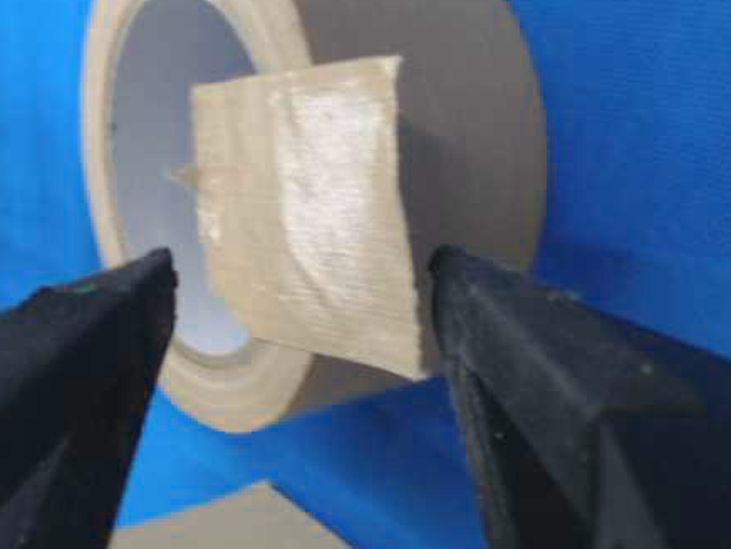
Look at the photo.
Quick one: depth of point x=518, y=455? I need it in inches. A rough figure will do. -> ~5 in
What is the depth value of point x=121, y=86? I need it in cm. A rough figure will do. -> ~23 cm
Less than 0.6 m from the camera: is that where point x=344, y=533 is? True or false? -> True
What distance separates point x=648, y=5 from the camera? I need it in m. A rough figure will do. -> ~0.17 m
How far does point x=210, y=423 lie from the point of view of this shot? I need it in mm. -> ~216 mm
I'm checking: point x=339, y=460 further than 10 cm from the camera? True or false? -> True
